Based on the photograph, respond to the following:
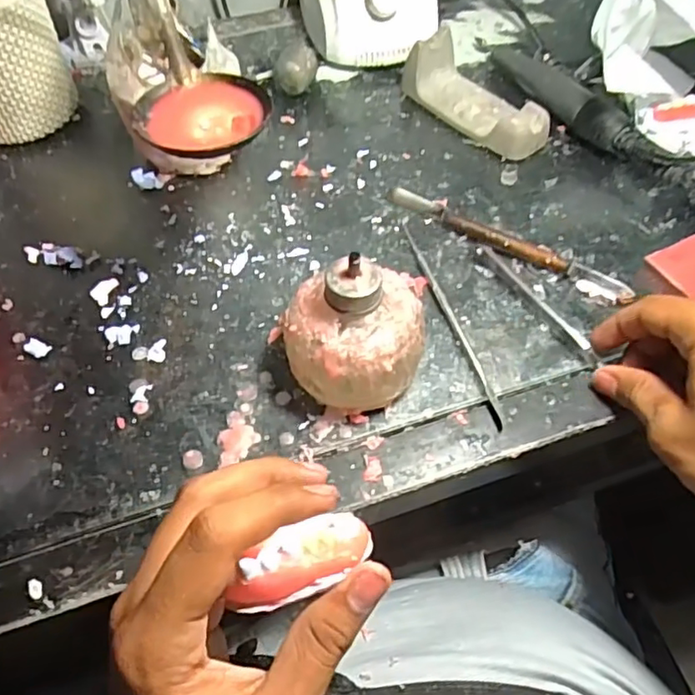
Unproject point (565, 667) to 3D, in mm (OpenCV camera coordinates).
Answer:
(113, 166, 309)

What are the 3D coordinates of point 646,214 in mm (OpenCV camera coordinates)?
(208, -93, 422)

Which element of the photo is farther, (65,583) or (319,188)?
(319,188)

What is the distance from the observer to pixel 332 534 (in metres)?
0.226

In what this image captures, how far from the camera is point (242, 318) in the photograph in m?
0.373

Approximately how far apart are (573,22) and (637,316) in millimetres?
371

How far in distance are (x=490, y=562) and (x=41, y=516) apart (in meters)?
0.287

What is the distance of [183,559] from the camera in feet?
0.649

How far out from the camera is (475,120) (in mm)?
467

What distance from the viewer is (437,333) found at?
14.43 inches

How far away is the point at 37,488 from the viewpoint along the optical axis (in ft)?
1.022

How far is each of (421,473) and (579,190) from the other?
9.77 inches

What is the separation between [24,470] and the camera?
316 millimetres

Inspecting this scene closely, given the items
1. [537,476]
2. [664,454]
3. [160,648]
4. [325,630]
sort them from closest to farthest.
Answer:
[160,648], [325,630], [664,454], [537,476]

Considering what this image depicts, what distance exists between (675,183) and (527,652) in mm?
325

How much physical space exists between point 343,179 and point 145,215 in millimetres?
143

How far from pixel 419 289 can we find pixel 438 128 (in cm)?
16.5

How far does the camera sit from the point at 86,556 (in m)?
0.293

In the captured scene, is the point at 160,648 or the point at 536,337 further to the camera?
the point at 536,337

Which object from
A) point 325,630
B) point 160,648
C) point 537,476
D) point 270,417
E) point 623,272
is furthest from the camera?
point 537,476

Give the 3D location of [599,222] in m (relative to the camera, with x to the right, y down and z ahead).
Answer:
(0.175, -0.087, 0.420)

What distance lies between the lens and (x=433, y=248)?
406 millimetres

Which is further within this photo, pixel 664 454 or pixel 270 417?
pixel 270 417
